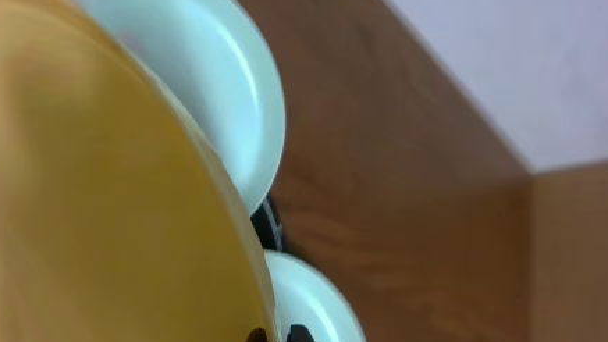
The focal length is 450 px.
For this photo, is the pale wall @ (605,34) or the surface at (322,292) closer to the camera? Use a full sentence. Between the pale wall @ (605,34) and the surface at (322,292), the one closer to the camera is the surface at (322,292).
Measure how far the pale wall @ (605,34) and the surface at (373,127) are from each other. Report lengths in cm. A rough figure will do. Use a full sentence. The actual distance between the pale wall @ (605,34) and the surface at (373,127) is close to 32 centimetres.
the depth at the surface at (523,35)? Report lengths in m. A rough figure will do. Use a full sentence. Along the camera's viewing axis, the surface at (523,35) is 0.61 metres out.
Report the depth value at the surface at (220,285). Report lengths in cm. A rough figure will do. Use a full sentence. The surface at (220,285) sits 10 centimetres from the camera.
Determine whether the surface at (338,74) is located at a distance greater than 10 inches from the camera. Yes
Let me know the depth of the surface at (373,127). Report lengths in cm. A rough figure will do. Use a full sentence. The surface at (373,127) has a depth from the camera of 52 centimetres.
